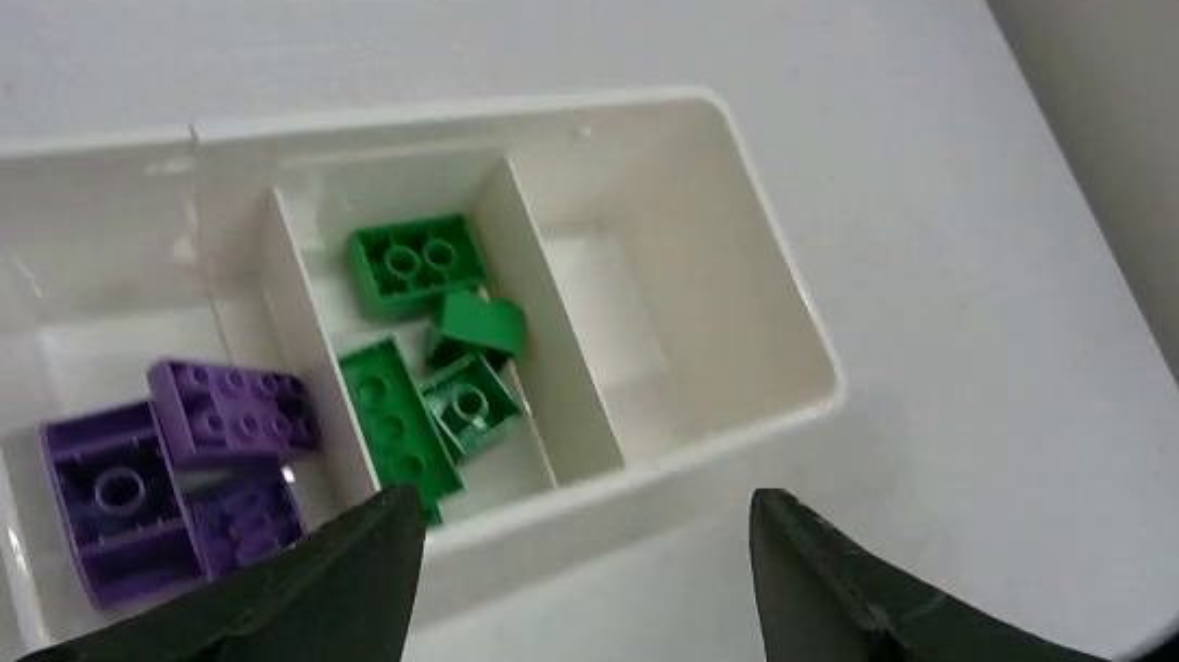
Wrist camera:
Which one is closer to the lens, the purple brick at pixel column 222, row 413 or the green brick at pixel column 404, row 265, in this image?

purple brick

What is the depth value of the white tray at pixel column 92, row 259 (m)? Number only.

0.274

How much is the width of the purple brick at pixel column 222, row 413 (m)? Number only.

0.032

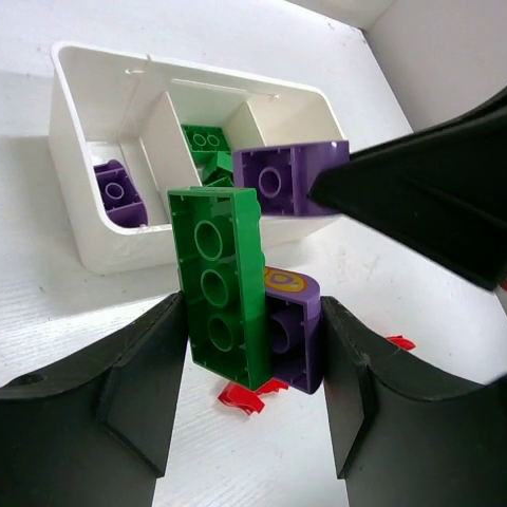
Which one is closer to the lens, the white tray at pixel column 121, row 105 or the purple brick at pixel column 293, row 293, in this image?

purple brick

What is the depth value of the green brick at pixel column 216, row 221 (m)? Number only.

0.122

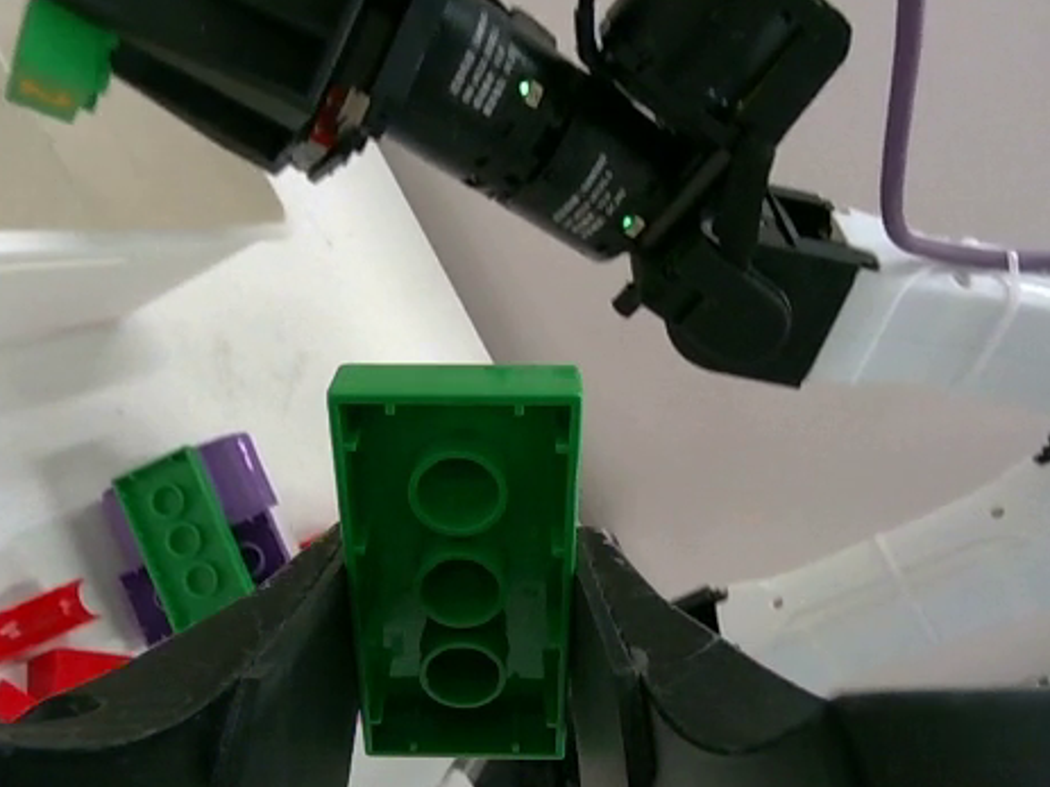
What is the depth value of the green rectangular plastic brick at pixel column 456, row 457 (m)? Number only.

0.117

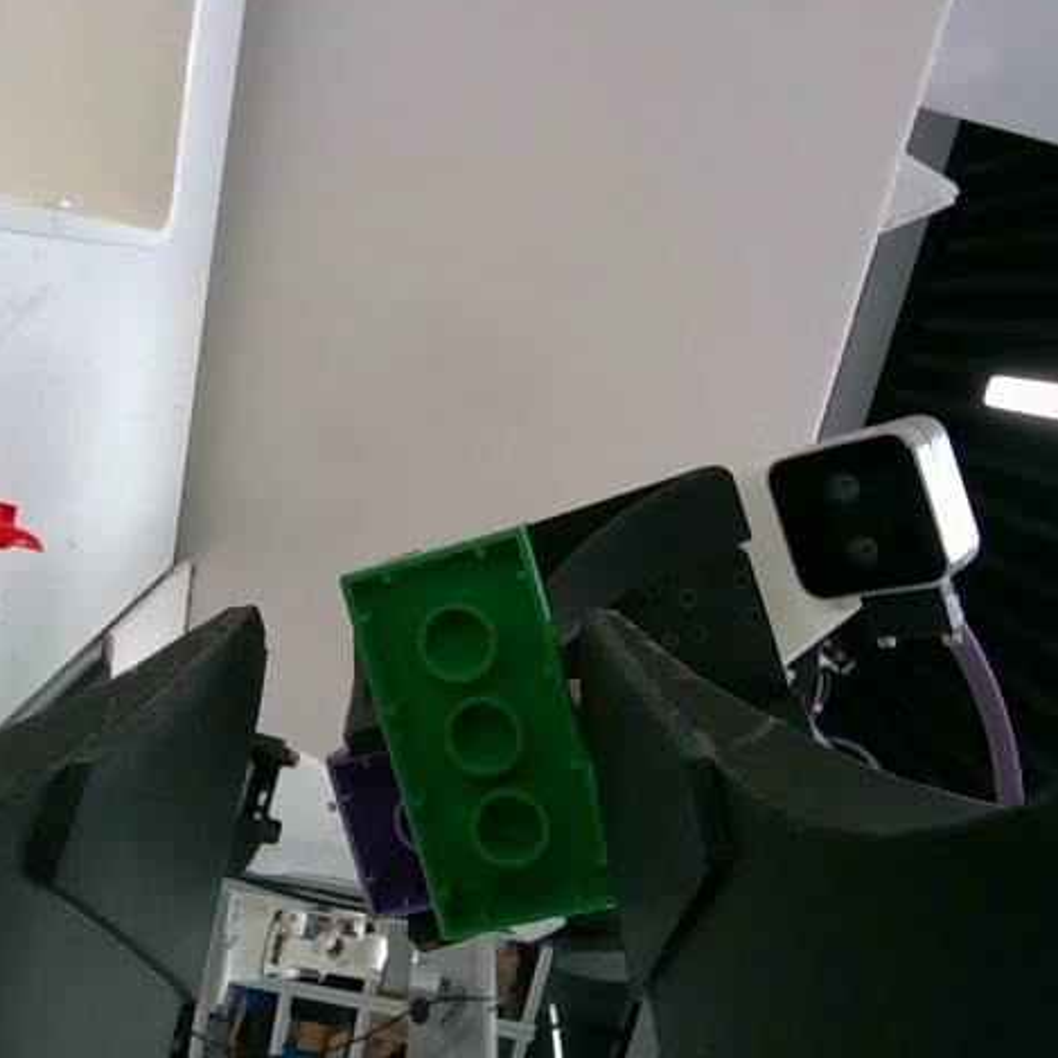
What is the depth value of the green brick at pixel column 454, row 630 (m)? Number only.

0.137

